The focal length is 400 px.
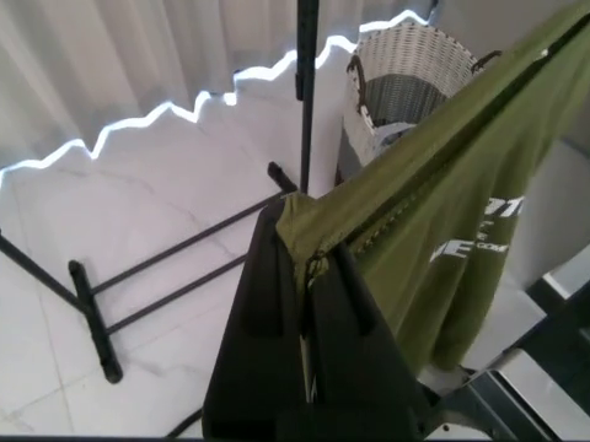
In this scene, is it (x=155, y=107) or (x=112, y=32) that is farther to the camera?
(x=155, y=107)

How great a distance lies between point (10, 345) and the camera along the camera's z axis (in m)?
1.04

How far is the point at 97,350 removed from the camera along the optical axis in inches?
39.62

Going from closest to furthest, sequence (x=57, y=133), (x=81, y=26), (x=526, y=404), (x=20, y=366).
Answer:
(x=526, y=404)
(x=20, y=366)
(x=81, y=26)
(x=57, y=133)

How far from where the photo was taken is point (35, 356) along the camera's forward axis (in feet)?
3.37

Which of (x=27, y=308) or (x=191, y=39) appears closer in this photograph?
(x=27, y=308)

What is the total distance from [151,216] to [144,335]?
405 mm

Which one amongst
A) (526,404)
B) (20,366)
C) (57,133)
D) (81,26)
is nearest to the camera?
(526,404)

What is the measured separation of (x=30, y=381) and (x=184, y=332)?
0.43 m

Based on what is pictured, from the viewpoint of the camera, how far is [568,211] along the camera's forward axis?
1305mm

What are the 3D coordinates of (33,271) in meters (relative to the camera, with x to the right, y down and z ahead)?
(-0.577, 0.113, 0.821)

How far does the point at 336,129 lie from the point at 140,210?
2.517 ft

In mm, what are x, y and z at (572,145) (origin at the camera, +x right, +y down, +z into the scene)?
(939, -258, 1446)

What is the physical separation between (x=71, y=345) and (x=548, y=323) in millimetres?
1096

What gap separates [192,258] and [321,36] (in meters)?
1.09

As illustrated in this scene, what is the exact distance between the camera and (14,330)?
106.3cm

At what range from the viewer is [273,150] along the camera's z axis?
4.767ft

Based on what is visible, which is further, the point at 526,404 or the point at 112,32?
the point at 112,32

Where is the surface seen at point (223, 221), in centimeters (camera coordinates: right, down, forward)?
(-23.5, 0.2, 127.3)

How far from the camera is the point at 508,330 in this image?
1.10 metres

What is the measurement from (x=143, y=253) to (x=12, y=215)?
1.697ft

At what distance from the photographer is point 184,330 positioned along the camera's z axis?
3.543 ft

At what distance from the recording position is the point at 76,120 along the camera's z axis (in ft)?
4.36
